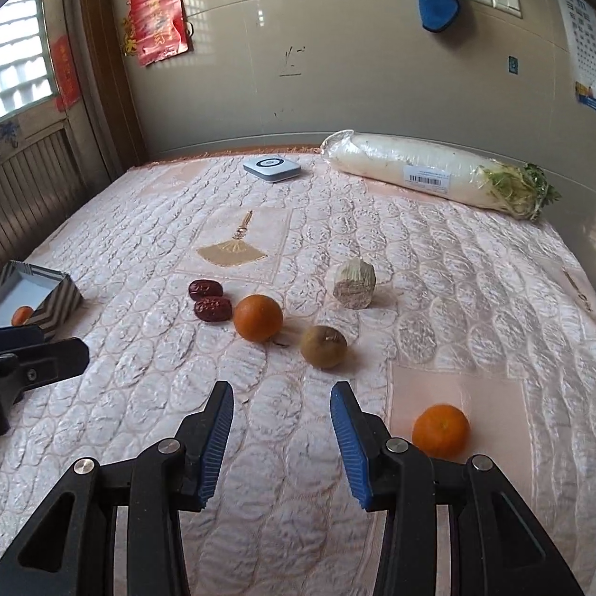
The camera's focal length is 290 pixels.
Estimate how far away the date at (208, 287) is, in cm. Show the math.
True size ≈ 2.7 cm
Edges: (188, 291), (221, 285)
Apparent size = sqrt((221 - 188)^2 + (291 - 285)^2) = 34 px
Depth = focal length * true size / apparent size = 290 * 2.7 / 34 = 23.0 cm
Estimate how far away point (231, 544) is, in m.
0.113
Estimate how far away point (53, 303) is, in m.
0.223
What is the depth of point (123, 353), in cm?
20.8
